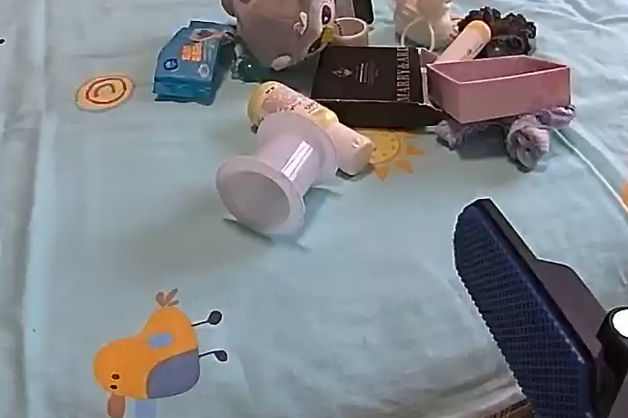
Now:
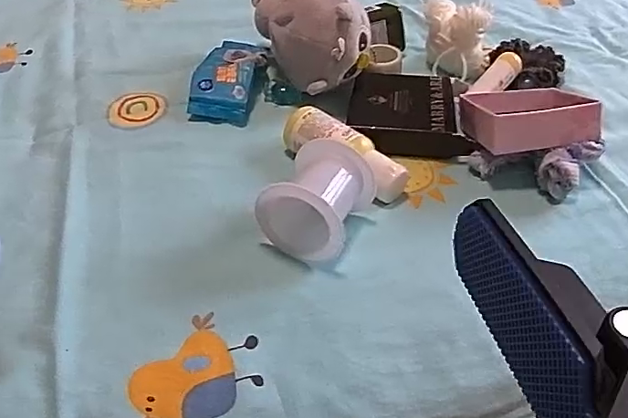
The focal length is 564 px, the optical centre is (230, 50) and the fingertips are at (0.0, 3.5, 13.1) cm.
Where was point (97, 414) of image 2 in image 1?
[64, 393]
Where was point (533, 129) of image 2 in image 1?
[500, 96]
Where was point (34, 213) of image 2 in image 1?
[3, 197]
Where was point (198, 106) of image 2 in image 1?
[164, 86]
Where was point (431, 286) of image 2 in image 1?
[399, 257]
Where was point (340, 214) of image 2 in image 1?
[301, 187]
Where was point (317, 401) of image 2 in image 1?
[282, 374]
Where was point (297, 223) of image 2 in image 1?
[259, 197]
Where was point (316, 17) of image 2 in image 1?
out of view
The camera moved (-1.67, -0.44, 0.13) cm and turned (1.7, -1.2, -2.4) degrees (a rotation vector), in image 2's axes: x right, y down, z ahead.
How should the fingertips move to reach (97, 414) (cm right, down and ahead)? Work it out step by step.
Match in image 1: (64, 393)
Lens distortion: too large to triangulate
Depth ≈ 19.8 cm
Right of the camera ≈ -5.7 cm
Down from the camera ≈ 15.5 cm
From the fingertips = (right, down, depth) − fingertips = (-5.7, 15.5, 19.8) − (0.0, 3.5, 13.1) = (-5.7, 12.0, 6.7) cm
Is that point where the fingertips would close? no
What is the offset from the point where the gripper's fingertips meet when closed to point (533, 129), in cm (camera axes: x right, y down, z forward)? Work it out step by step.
Match in image 1: (500, 96)
Lens distortion: too large to triangulate
Depth ≈ 29.3 cm
Right of the camera ≈ 17.7 cm
Down from the camera ≈ 4.6 cm
From the fingertips = (right, down, depth) − fingertips = (17.7, 4.6, 29.3) − (0.0, 3.5, 13.1) = (17.7, 1.1, 16.2) cm
Is that point where the fingertips would close? no
